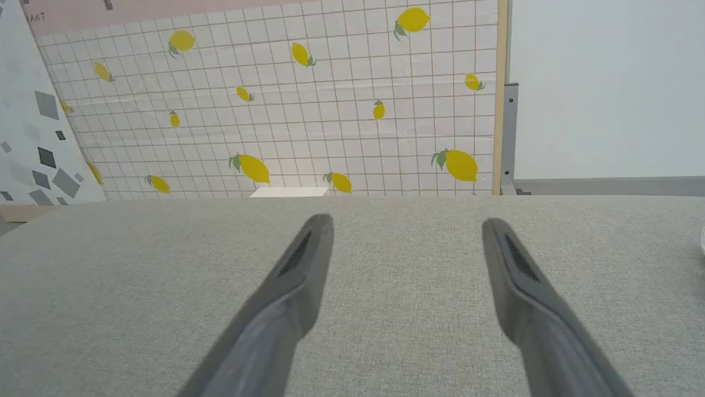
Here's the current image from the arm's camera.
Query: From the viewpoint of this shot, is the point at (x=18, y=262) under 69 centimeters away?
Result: Yes
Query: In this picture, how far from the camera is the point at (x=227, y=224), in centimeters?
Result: Approx. 47 centimeters
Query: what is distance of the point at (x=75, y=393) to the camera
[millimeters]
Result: Approx. 274 millimeters
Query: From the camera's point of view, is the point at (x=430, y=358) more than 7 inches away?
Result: Yes
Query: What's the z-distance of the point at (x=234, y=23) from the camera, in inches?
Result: Approx. 37 inches
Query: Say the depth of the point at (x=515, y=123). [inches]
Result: Approx. 39 inches
